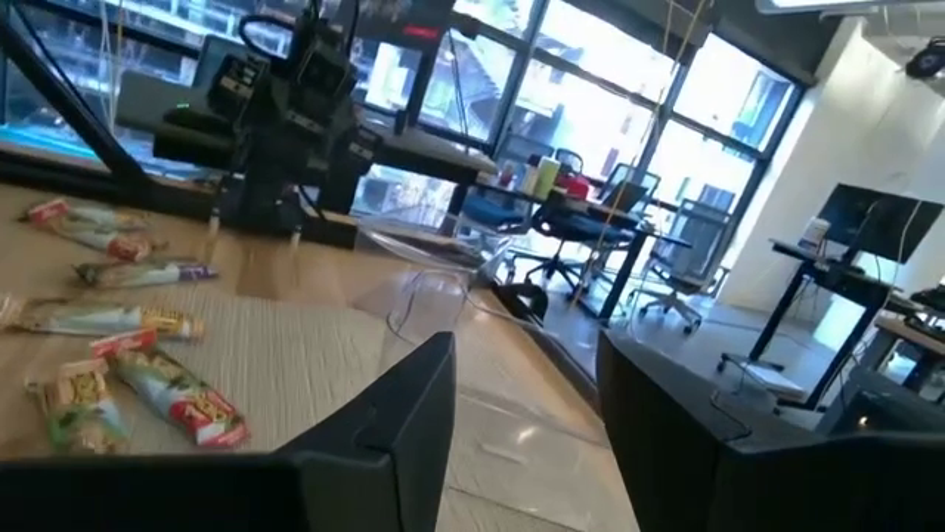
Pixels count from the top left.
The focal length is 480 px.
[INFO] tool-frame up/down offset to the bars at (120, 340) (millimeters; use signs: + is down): 120
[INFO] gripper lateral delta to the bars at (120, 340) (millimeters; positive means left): 281
